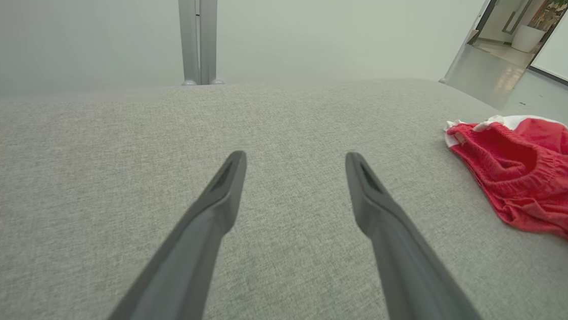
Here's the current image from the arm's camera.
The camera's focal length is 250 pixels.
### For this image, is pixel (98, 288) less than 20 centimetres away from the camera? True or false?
true

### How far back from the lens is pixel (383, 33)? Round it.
75 centimetres

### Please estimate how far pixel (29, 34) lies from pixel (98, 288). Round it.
55 centimetres

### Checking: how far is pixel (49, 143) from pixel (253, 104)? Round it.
19 centimetres

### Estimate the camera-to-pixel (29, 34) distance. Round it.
41 centimetres

